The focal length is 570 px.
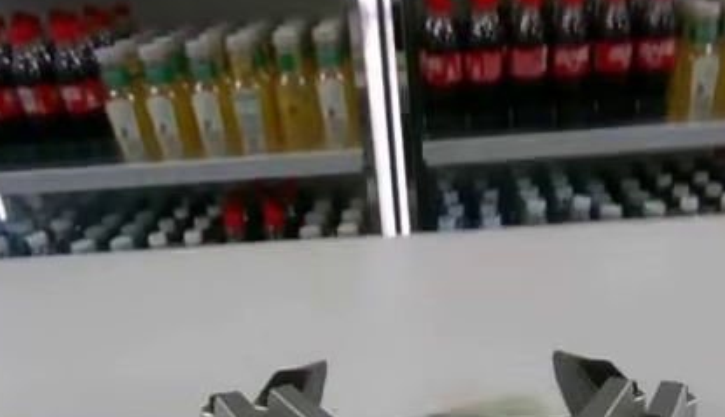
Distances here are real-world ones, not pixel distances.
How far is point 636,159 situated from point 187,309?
1089 mm

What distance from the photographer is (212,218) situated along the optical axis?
1.191 meters

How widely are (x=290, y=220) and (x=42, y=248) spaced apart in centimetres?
47.2

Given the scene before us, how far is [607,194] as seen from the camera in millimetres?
1066

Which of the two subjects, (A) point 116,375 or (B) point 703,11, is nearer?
(A) point 116,375

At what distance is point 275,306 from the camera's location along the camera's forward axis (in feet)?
1.332

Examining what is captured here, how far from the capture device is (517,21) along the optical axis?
940 millimetres

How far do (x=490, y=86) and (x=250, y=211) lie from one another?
51.6cm

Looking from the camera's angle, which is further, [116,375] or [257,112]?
[257,112]

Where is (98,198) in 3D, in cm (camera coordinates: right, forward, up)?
(-57.6, 133.4, 2.1)

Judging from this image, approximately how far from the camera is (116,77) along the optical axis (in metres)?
1.032

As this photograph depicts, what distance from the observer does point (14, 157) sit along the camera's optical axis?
1099mm

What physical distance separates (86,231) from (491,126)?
2.703 ft

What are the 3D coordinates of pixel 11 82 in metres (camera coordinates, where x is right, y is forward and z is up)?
(-0.590, 1.053, 0.211)

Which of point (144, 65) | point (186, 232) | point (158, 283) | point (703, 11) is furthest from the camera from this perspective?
point (186, 232)

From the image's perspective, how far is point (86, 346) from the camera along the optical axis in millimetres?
386

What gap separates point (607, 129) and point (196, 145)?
71.8 centimetres

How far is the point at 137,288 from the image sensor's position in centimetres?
45.5

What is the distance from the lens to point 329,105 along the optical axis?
3.286ft

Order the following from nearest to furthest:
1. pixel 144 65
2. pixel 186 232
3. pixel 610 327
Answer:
pixel 610 327 → pixel 144 65 → pixel 186 232

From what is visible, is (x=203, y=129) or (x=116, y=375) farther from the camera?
(x=203, y=129)

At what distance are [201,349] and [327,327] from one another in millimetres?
79

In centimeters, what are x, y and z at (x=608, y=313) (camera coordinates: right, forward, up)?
(15.8, 34.8, -6.7)
